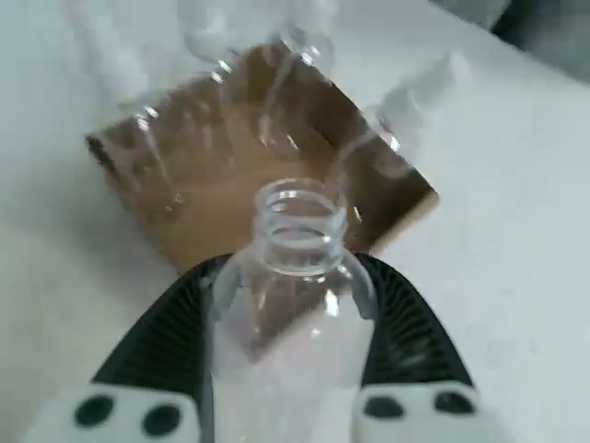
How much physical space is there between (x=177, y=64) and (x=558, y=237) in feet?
1.12

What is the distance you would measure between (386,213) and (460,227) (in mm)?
73

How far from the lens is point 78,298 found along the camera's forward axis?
25.4cm

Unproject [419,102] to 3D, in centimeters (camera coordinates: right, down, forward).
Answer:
(10.5, -10.6, 37.4)

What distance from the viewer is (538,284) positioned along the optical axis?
31.9cm

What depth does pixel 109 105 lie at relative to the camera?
314 millimetres

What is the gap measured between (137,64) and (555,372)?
1.276ft

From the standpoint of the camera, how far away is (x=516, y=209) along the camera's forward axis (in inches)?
13.55

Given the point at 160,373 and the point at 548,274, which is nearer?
the point at 160,373

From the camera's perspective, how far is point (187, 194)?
29.1 centimetres

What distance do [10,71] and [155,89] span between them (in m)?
0.10

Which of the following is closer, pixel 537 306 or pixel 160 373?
pixel 160 373

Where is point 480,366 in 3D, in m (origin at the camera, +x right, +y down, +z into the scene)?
(0.121, 0.098, 0.283)

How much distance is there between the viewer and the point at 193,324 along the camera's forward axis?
10.2 cm

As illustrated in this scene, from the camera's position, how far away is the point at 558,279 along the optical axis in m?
0.32

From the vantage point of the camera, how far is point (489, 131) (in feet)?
1.23

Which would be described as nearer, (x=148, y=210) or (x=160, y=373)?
(x=160, y=373)

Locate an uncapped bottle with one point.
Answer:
(290, 318)
